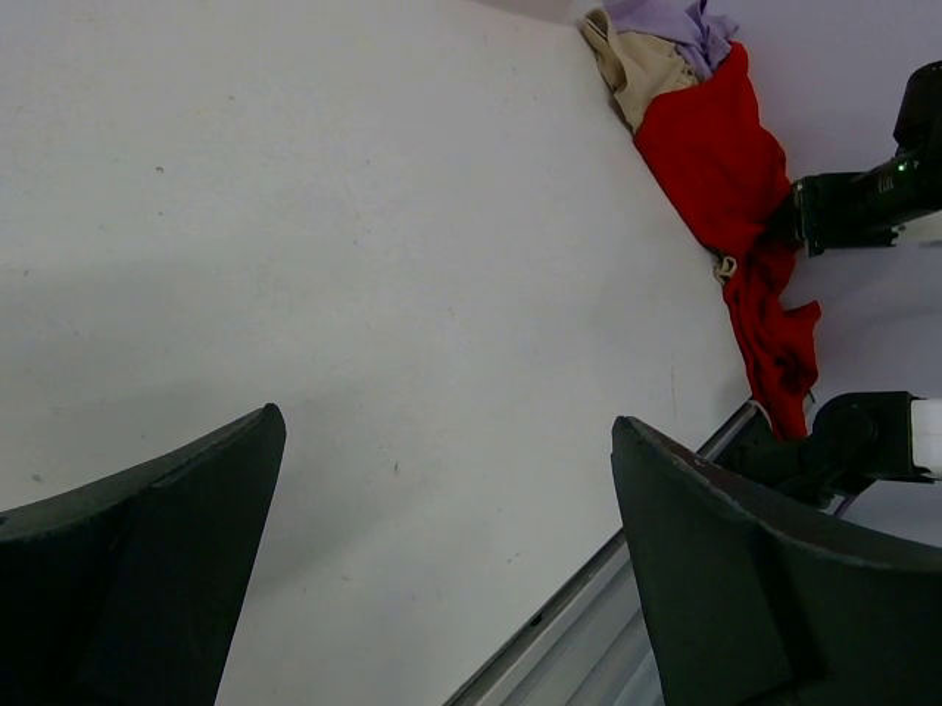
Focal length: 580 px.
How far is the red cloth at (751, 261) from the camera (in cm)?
64.5
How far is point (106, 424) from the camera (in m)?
0.21
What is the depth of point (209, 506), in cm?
10.8
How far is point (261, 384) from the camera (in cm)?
26.0
